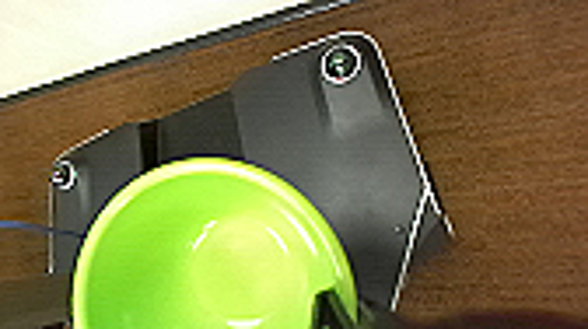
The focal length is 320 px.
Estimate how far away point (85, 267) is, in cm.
15.6
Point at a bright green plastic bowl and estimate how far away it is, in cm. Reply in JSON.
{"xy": [211, 253], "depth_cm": 18.8}
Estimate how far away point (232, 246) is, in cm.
18.7
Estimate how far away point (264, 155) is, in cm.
45.3
